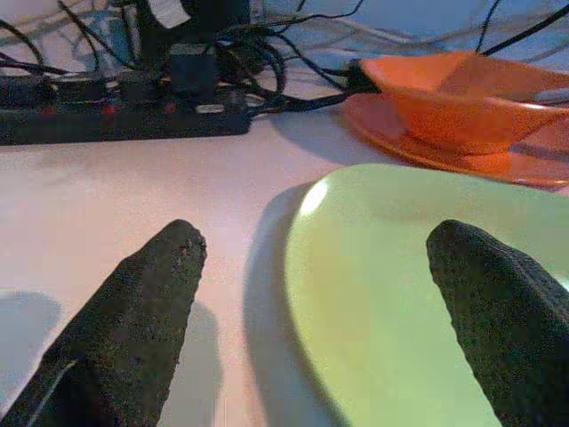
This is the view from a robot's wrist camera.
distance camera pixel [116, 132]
32.1 cm
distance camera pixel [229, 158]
30.7 cm
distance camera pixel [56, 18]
43.7 cm
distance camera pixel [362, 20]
50.1 cm
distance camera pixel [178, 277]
8.2 cm
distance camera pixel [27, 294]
17.7 cm
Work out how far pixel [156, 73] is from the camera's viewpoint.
33.4 cm
